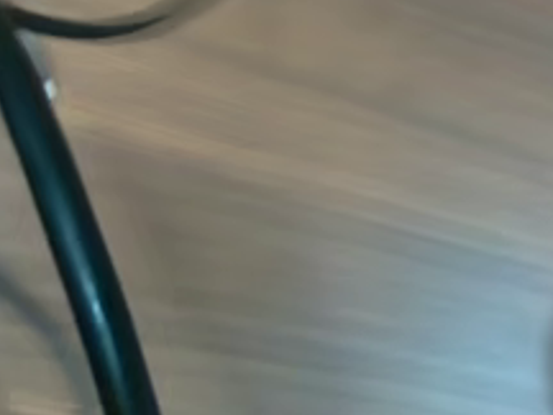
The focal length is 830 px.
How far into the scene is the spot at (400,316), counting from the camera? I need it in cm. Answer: 43
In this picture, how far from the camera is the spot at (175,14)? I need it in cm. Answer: 38
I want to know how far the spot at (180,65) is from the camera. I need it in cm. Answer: 38
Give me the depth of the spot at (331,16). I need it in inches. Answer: 16
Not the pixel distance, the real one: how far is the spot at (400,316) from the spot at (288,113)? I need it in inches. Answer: 5
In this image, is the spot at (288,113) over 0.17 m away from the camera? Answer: Yep.
